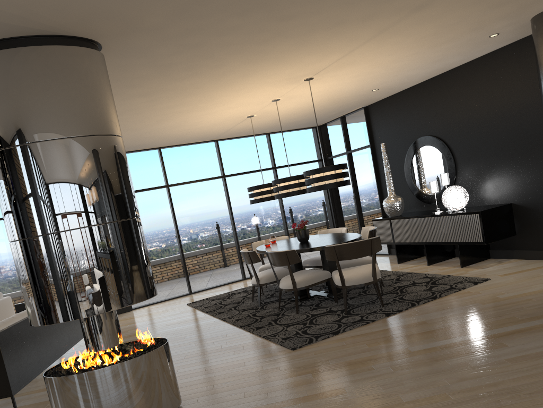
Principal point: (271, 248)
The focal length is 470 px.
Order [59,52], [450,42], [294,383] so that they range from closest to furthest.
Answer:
[59,52]
[294,383]
[450,42]

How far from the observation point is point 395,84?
692 centimetres

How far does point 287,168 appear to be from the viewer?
375 inches

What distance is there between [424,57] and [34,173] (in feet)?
15.2

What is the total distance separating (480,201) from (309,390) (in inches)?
178

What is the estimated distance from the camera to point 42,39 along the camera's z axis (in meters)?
3.02

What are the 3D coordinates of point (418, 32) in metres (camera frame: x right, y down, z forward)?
(1.43, -2.10, 4.55)

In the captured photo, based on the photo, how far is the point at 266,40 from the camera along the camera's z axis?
3938 millimetres

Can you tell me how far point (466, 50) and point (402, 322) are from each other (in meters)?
3.48

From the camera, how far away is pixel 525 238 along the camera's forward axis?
6170 millimetres

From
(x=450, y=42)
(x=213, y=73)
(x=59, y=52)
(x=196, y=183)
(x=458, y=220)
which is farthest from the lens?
(x=196, y=183)

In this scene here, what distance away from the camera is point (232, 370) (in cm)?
421

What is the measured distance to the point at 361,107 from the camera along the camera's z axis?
8.46 metres

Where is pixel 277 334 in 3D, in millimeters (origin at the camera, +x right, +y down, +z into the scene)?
(59, 908, 4980)

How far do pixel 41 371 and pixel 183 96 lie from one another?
10.7 ft

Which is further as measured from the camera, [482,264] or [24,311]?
[482,264]

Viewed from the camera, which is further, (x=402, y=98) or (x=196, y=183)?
(x=196, y=183)

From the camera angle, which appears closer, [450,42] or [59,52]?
[59,52]

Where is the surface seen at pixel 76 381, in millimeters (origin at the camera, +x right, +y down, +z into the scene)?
(-1322, 893, 3166)

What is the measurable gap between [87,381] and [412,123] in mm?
6274

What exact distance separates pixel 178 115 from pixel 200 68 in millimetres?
1899

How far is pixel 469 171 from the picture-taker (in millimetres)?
6722

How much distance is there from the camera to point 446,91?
6780 mm
